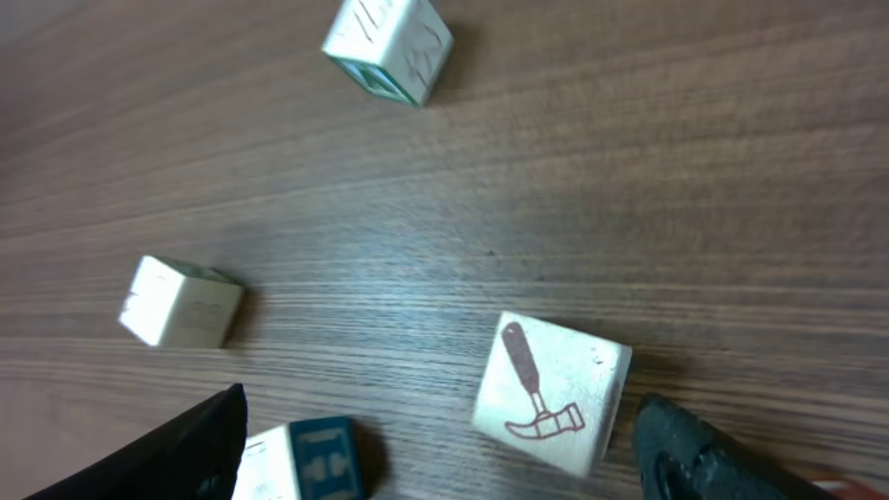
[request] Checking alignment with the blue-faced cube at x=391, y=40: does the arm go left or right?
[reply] left
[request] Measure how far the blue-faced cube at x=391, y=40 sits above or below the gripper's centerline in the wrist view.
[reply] 7.2 centimetres up
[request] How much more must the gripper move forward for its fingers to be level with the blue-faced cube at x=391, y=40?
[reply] about 9.5 centimetres
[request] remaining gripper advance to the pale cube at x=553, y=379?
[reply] about 1.0 centimetres
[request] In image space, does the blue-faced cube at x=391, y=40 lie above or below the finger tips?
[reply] above
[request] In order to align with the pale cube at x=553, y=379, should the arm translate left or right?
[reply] right
